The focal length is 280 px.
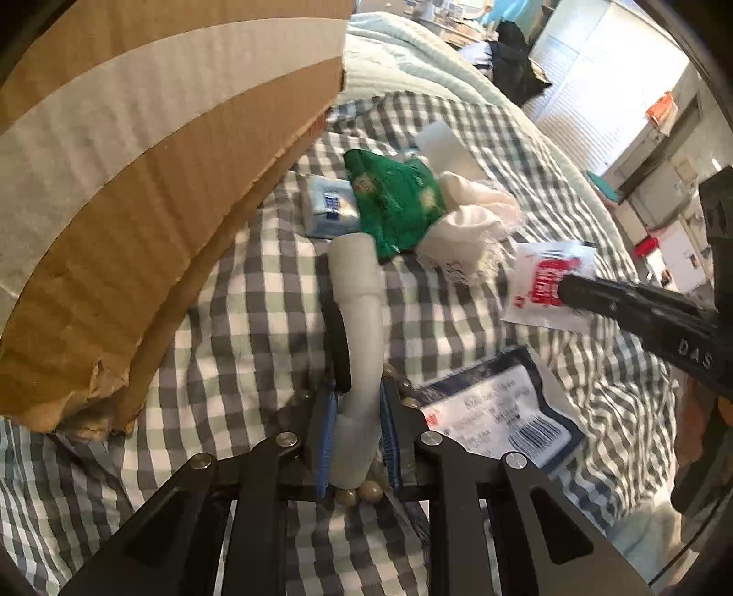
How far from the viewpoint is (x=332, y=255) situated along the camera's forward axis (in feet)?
0.44

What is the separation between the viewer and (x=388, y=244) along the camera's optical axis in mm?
149

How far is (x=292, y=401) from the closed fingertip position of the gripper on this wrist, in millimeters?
35

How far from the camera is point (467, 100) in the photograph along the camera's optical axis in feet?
0.94

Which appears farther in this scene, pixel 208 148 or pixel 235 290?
pixel 235 290

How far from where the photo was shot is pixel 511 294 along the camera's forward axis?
0.17 meters

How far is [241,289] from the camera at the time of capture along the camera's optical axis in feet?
0.42

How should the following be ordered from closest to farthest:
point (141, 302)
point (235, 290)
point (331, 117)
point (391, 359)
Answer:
point (141, 302) → point (235, 290) → point (391, 359) → point (331, 117)

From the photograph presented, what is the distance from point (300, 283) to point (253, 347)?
0.129 ft

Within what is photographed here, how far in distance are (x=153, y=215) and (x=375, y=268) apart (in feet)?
0.33

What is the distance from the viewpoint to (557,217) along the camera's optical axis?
235 millimetres

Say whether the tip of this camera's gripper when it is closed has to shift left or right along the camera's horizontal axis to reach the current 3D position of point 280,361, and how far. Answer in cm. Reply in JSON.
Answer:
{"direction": "left", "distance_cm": 3.7}

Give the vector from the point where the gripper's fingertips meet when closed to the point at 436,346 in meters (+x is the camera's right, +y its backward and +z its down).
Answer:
(0.046, -0.027, -0.014)

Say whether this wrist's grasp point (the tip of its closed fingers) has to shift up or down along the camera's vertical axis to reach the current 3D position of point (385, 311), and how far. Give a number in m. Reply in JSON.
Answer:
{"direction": "up", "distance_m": 0.034}

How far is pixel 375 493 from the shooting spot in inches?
4.52

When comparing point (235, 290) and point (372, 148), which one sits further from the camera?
point (372, 148)

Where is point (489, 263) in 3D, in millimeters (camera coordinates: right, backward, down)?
(83, -162, -30)

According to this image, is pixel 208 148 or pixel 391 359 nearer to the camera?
pixel 208 148

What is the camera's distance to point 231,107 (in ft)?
0.24

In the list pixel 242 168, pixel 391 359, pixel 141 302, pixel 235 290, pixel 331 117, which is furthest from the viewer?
pixel 331 117

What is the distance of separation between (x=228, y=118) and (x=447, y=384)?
166 millimetres

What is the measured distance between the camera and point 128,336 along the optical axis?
0.07 m

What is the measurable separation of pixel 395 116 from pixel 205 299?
26.2cm

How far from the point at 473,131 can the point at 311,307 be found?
0.30m

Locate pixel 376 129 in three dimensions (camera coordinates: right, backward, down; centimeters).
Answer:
(2.0, -25.0, -18.9)

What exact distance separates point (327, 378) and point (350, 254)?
0.192ft

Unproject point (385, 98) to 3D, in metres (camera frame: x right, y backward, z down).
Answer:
(0.030, -0.237, -0.227)
